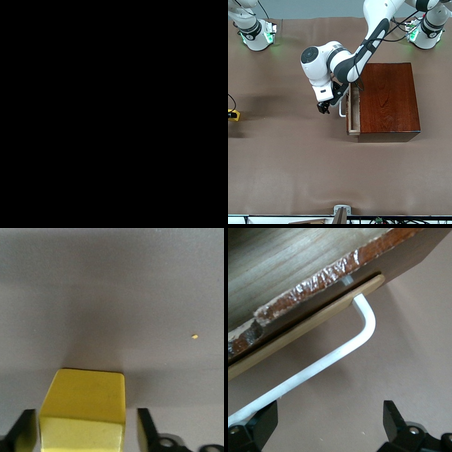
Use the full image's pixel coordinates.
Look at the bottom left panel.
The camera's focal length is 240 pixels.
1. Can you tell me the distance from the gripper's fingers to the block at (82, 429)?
Roughly 2.8 centimetres.
